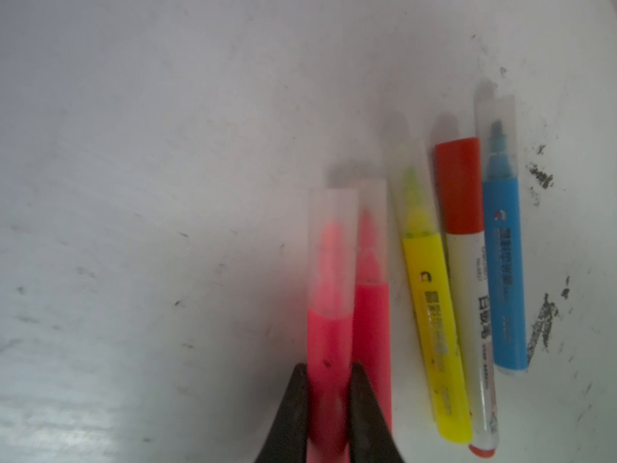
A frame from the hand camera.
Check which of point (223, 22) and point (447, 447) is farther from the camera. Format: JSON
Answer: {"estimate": "point (447, 447)"}
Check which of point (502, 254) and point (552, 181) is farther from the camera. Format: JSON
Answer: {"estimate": "point (552, 181)"}
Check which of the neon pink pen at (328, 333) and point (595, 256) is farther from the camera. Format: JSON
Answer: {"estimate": "point (595, 256)"}
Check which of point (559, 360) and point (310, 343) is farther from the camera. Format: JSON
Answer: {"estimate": "point (559, 360)"}
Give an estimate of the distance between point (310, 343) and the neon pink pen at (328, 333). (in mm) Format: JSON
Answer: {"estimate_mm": 8}
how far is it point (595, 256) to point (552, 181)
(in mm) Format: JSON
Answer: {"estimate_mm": 80}
